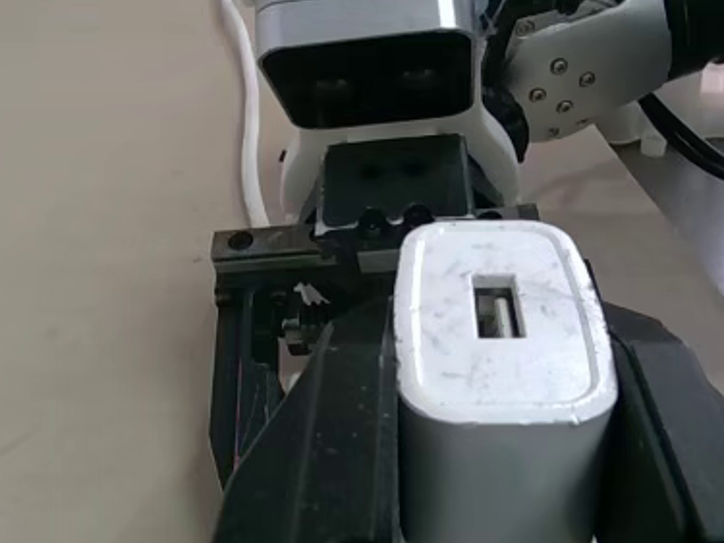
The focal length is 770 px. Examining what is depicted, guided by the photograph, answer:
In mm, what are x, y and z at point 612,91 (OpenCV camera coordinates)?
(87, -62, 257)

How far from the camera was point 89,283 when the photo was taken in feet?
0.931

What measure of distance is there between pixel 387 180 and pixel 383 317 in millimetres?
94

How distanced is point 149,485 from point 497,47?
6.42 inches

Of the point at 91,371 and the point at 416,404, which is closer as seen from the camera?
the point at 416,404

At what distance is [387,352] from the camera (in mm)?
81

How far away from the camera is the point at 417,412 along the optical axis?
7.4cm

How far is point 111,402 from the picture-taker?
232mm

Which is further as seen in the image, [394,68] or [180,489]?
[180,489]

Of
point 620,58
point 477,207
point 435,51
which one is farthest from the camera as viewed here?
point 620,58

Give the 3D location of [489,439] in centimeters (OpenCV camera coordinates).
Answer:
(1.2, 1.6, 7.3)

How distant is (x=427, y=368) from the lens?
7.9 centimetres

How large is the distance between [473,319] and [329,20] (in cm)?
8.3

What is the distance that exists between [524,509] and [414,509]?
0.039ft

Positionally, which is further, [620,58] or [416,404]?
[620,58]

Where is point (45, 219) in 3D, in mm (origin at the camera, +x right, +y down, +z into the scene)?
(-131, -22, 324)

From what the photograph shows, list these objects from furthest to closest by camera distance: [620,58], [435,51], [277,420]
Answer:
[620,58] > [435,51] > [277,420]

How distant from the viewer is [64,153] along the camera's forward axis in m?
0.374

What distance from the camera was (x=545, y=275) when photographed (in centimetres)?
9.0

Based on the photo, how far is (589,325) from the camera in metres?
0.081

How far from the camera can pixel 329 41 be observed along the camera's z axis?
14.5cm

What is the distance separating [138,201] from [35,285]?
0.062 m

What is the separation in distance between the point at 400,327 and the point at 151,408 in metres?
0.161
